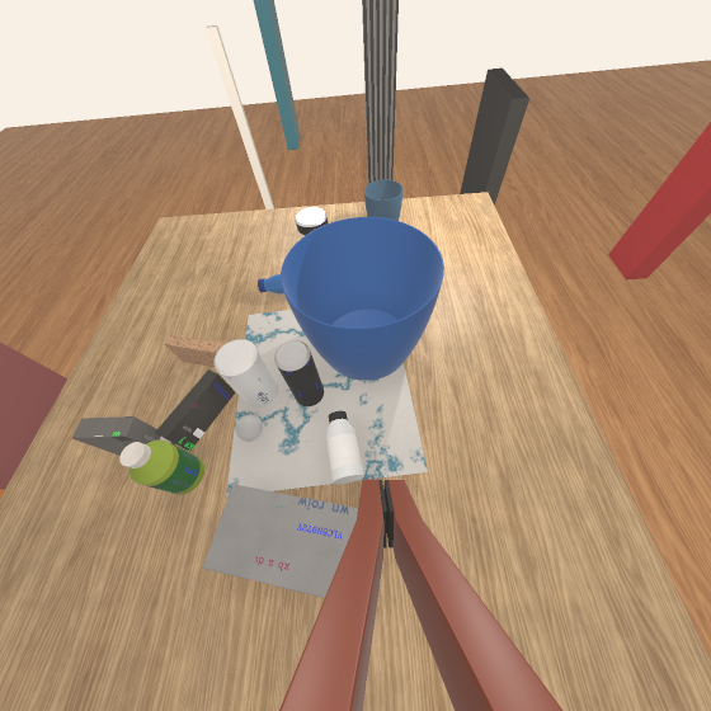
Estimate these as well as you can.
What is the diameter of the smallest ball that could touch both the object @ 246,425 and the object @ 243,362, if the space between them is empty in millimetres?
23
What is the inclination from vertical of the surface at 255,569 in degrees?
90
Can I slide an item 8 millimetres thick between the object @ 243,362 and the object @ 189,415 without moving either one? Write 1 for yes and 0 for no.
1
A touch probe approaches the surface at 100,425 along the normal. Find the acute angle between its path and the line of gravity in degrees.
0
